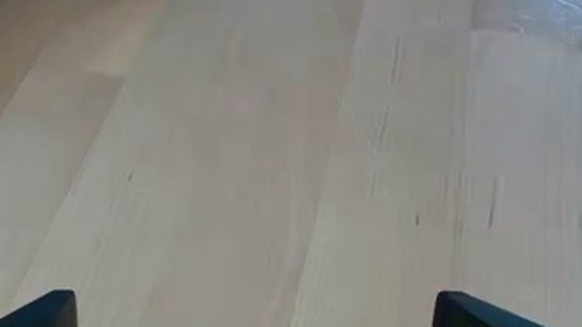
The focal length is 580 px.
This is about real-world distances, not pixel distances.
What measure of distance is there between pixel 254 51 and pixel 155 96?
50 mm

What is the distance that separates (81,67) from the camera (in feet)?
0.852

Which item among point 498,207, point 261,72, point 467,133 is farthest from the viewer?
point 261,72

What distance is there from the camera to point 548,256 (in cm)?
20.5

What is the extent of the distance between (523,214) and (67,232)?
0.163 metres

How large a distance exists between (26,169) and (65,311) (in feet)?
0.497

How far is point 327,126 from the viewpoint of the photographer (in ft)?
0.785

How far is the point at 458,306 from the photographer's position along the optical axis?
0.333 feet

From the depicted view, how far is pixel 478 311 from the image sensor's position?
9.7 cm

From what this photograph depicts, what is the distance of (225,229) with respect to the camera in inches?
8.21

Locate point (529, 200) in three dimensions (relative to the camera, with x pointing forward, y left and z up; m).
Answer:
(0.218, -0.082, -0.013)

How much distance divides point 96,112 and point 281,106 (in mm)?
79

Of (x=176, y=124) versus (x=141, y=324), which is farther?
(x=176, y=124)

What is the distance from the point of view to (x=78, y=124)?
23.8 centimetres

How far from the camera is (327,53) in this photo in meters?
0.265

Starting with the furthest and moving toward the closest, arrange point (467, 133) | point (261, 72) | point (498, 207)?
point (261, 72)
point (467, 133)
point (498, 207)

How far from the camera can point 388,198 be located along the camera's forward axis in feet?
0.715

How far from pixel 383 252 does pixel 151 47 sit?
0.143m

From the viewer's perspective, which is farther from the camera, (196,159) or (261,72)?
(261,72)

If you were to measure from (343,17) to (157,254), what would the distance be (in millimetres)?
145

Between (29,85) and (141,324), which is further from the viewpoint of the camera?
(29,85)

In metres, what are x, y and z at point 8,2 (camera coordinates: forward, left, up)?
(0.289, 0.147, 0.084)

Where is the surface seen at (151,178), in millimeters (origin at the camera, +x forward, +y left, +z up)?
(222, 54, -6)
